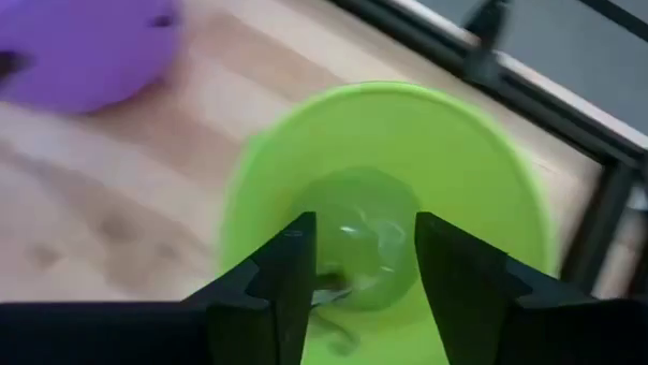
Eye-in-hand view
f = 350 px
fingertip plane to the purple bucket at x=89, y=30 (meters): 0.090
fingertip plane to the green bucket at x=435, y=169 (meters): 0.092
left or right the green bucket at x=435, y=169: right
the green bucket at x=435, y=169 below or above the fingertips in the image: above
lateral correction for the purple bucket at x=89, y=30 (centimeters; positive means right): -13.7
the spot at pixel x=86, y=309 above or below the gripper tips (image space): below
